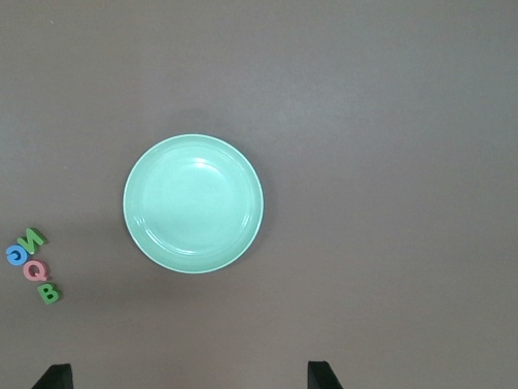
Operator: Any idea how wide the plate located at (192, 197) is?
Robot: 7.8 inches
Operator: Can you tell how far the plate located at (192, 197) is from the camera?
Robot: 23.0 inches
